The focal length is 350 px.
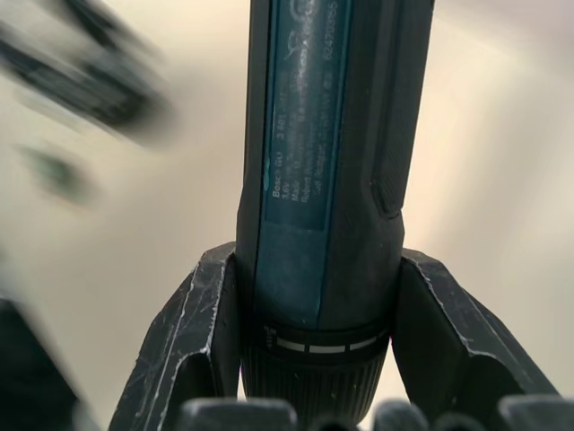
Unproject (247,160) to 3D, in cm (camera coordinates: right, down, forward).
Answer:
(-0.8, -1.1, 7.1)

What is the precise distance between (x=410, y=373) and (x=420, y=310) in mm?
16

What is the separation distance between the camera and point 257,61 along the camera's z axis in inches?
2.58

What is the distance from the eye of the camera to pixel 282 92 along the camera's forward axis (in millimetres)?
63

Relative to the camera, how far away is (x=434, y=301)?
6.6 cm

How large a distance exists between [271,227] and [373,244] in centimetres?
2.0

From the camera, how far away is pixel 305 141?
0.063 metres

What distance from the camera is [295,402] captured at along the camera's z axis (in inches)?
3.16

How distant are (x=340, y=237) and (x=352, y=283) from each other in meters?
0.010

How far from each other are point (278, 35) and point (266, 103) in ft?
0.039

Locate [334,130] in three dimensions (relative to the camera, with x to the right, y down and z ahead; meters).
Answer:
(0.008, -0.015, 0.062)

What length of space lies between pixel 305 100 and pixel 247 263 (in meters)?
0.035

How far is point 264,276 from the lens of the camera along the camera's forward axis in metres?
0.073

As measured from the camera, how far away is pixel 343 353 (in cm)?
7.5

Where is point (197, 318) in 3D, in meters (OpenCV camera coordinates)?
(-0.016, 0.018, 0.062)

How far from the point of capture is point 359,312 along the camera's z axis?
2.87 inches

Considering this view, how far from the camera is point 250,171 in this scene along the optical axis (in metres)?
0.070
